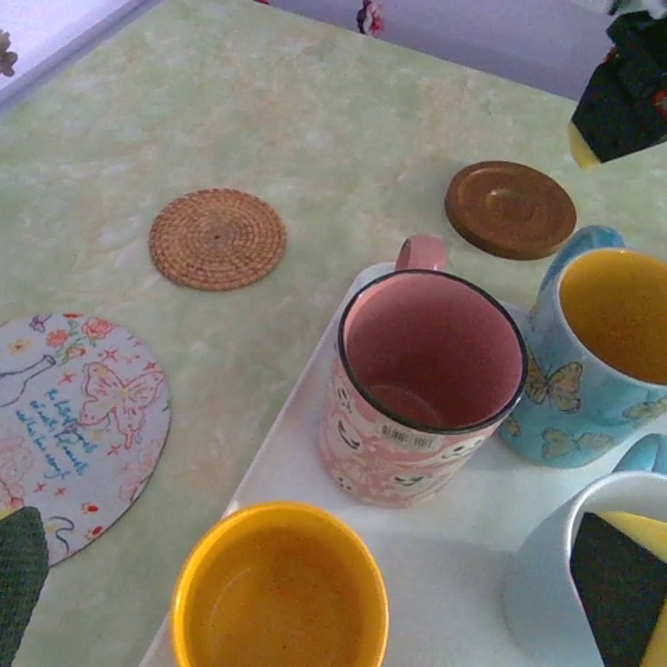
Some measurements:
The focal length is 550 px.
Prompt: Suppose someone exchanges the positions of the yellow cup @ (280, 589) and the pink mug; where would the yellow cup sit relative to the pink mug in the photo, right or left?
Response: right

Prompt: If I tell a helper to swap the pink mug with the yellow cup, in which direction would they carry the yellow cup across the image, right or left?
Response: right

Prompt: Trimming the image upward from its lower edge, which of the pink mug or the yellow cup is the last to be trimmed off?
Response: the pink mug

